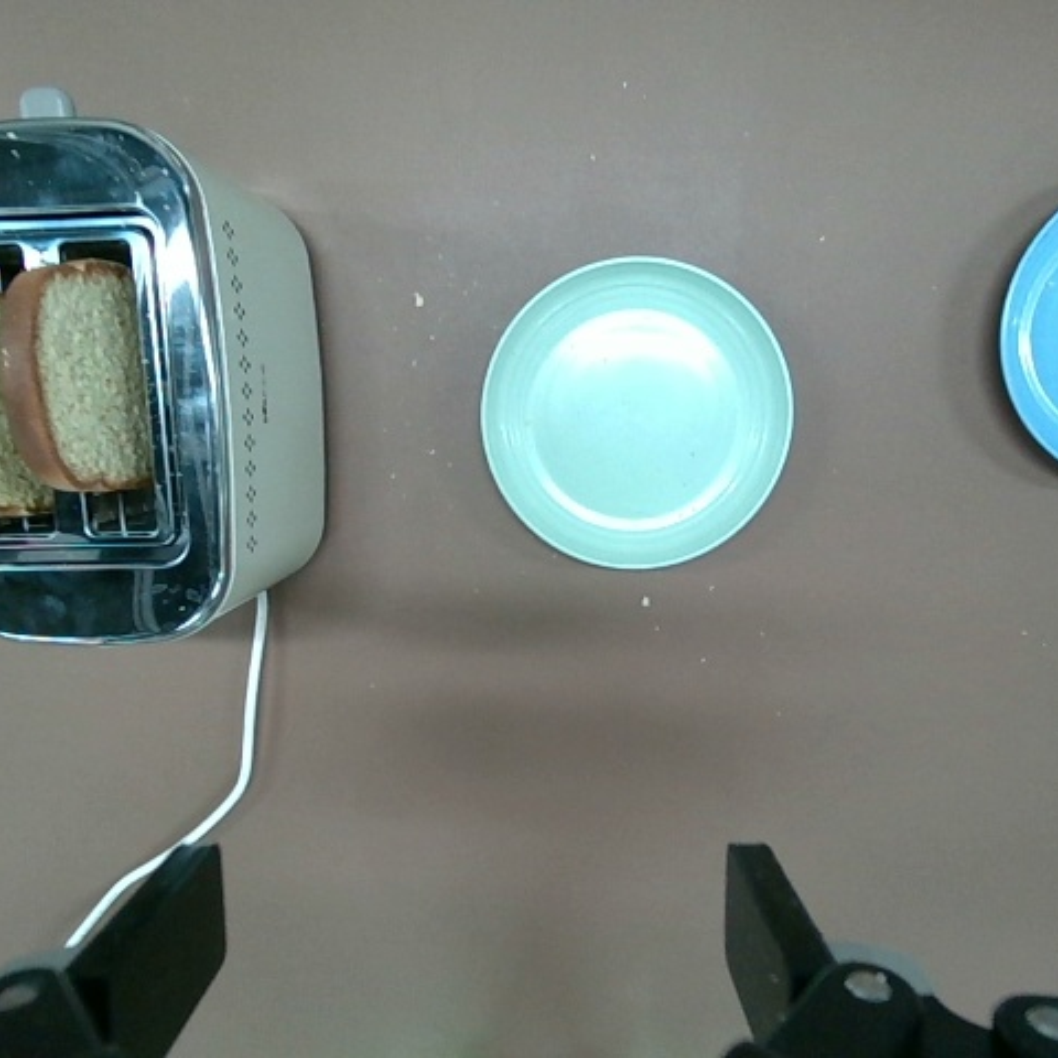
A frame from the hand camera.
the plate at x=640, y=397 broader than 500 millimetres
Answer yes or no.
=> No.
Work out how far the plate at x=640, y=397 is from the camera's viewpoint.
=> 563 millimetres.
